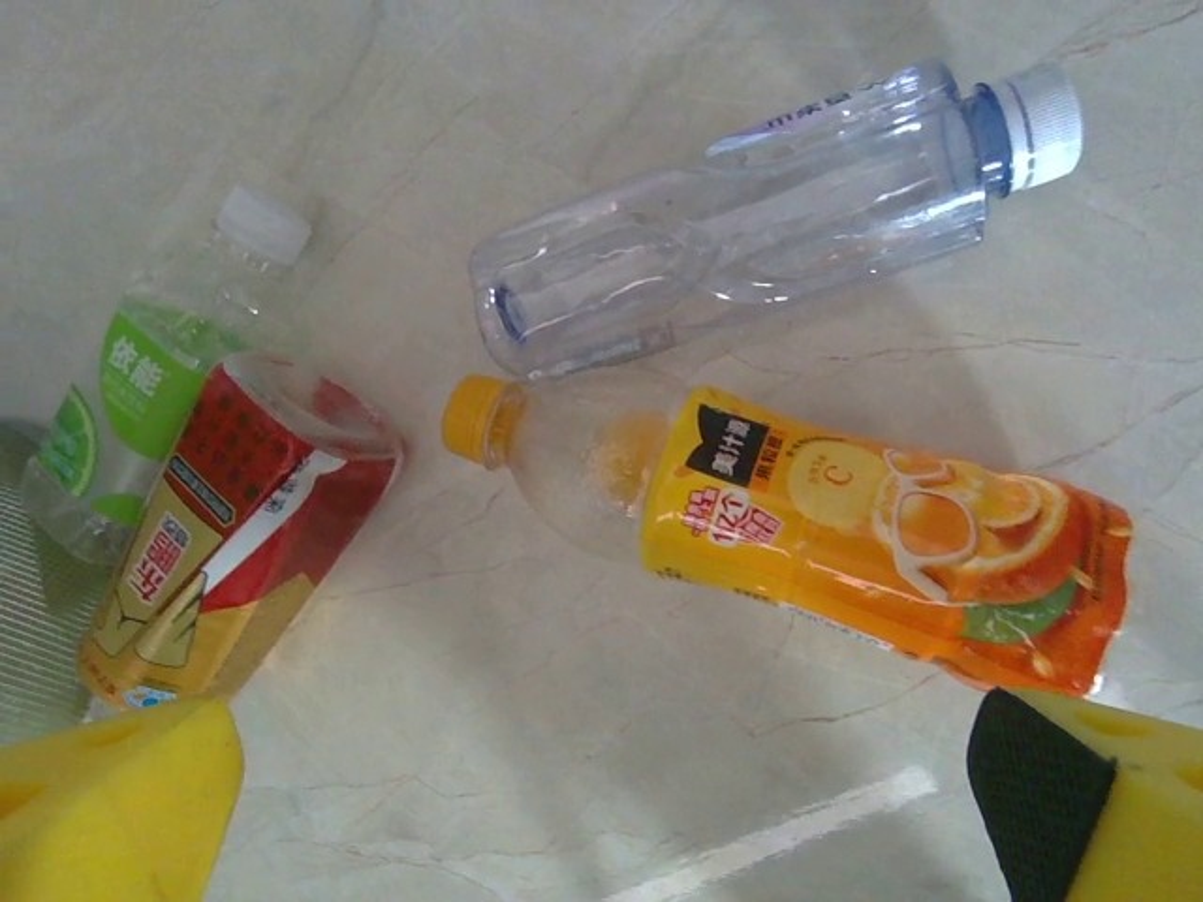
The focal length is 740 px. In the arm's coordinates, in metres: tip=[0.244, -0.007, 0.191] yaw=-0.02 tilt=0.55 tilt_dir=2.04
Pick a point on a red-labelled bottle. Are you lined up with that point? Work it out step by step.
Red-labelled bottle: at (226, 527)
Going straight down, the gripper lands at: (724, 581)
Offset right in the picture ≈ -0.169 m
Offset up in the picture ≈ 0.015 m
Picture right, in the arm's axes = (cos(yaw), sin(yaw)) = (cos(-0.02), sin(-0.02)) = (1.000, -0.020)
Picture up, in the arm's axes = (-sin(yaw), cos(yaw)) = (0.020, 1.000)
Move = offset right × picture right + offset up × picture up = -0.169 × (1.000, -0.020) + 0.015 × (0.020, 1.000) = (-0.169, 0.018) m
New position = tip + move = (0.244, -0.007) + (-0.169, 0.018) = (0.075, 0.011) m
Length of the move = √((-0.169)² + 0.018²) = 0.170 m
Lined up (within 0.02 m)? 0.170 ≥ 0.02, so no
